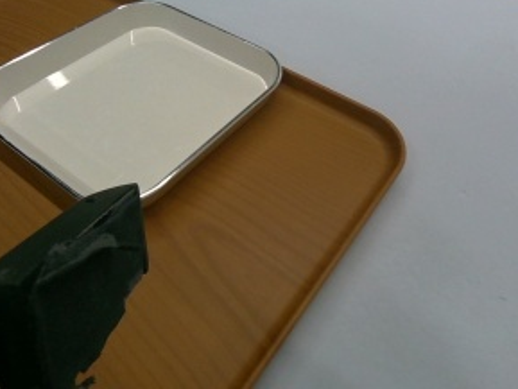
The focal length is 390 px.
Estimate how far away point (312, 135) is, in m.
0.246
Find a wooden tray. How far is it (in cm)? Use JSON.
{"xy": [255, 223], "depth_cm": 20.8}
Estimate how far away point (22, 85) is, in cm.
25.5
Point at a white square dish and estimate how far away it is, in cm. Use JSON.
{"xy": [117, 103], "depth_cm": 25.9}
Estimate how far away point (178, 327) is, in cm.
17.6
